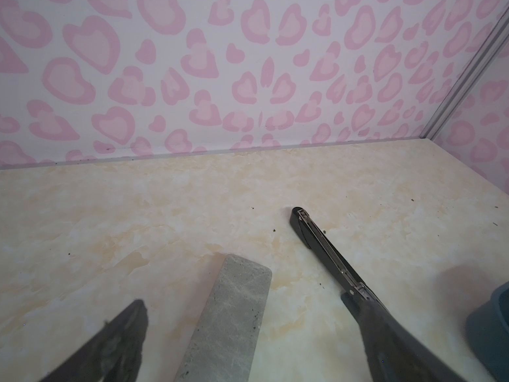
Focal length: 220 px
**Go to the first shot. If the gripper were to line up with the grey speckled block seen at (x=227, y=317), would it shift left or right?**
Left.

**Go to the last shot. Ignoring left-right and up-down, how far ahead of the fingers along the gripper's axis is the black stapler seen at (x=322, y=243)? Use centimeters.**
20.1 cm.

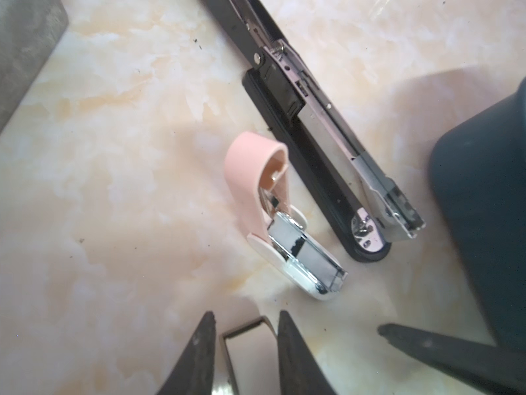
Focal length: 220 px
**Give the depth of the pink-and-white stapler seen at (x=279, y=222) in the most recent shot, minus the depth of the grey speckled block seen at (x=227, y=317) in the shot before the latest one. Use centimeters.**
-11.9 cm.

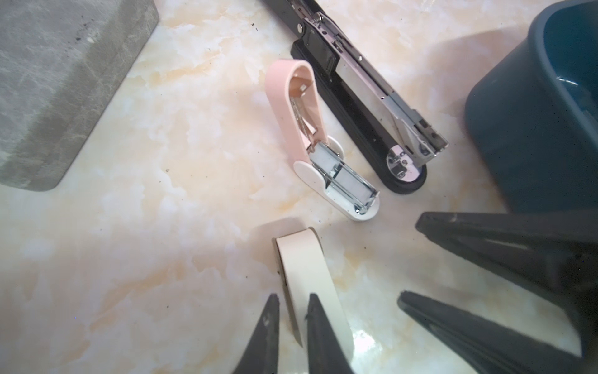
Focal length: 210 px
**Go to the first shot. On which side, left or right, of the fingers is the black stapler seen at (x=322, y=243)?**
Right.

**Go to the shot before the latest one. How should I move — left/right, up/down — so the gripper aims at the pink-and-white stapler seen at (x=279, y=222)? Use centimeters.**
Right: 2.0 cm / up: 2.0 cm.

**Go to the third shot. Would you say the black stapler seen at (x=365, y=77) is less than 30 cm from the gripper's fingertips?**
Yes.

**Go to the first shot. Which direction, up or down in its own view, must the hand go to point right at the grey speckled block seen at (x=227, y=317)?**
Down.

